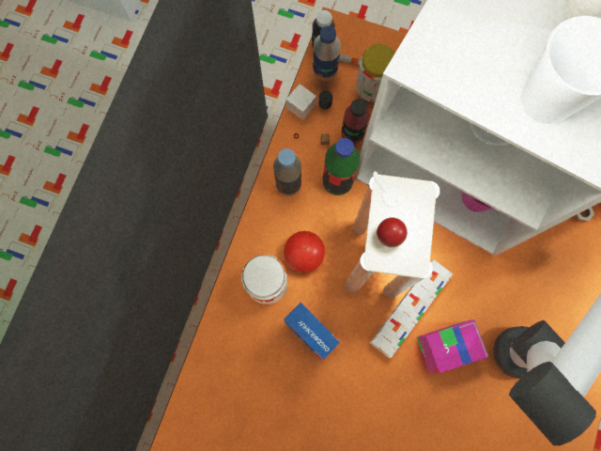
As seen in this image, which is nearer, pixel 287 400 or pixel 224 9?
pixel 287 400

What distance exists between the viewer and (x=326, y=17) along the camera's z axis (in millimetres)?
1137

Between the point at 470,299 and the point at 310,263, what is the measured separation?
317 mm

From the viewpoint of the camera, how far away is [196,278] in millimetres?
1782

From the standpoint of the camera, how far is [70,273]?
90.6 cm

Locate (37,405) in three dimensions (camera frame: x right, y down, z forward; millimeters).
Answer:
(-429, 293, 951)

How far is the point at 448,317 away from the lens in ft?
3.63

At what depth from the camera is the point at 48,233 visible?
6.287ft

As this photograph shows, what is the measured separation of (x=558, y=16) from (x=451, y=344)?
544 mm

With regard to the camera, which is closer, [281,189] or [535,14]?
[535,14]

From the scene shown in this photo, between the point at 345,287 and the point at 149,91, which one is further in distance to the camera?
the point at 345,287

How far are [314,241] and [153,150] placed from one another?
1.107ft

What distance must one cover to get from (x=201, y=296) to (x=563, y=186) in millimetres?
1244

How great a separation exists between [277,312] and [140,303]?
0.37 meters

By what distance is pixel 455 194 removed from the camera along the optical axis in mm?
1151

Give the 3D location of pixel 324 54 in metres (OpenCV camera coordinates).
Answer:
(0.046, -0.325, 1.112)

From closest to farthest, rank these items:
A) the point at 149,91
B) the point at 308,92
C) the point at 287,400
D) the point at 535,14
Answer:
1. the point at 535,14
2. the point at 149,91
3. the point at 287,400
4. the point at 308,92

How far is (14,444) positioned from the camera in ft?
3.01

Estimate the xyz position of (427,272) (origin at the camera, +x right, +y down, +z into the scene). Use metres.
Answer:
(0.178, 0.065, 0.819)

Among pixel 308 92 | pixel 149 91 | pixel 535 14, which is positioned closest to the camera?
pixel 535 14

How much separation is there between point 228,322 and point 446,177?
484 mm

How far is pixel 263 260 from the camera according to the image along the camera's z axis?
1017 millimetres

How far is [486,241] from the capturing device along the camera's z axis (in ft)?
3.71
